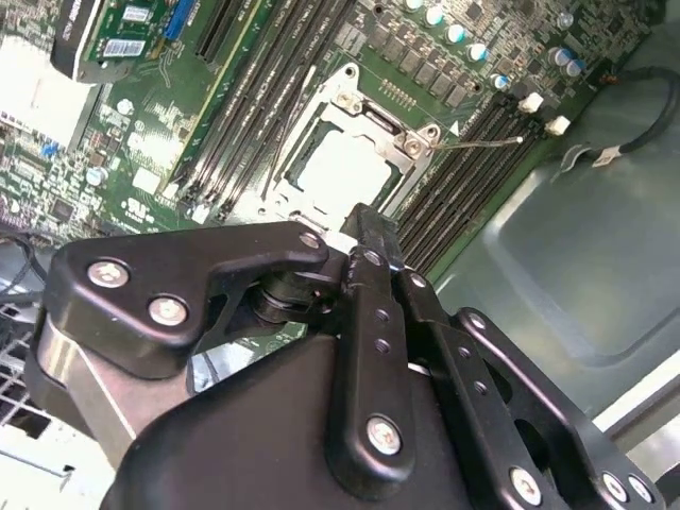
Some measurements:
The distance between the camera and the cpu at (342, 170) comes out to 0.240 metres.
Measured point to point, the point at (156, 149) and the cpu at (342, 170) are 0.108 metres apart.
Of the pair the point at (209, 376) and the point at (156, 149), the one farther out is the point at (209, 376).
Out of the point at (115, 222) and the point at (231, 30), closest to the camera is the point at (231, 30).
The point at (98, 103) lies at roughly 0.230 metres from the camera.
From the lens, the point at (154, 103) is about 0.231 metres away.
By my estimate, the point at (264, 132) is 0.236 metres from the camera.
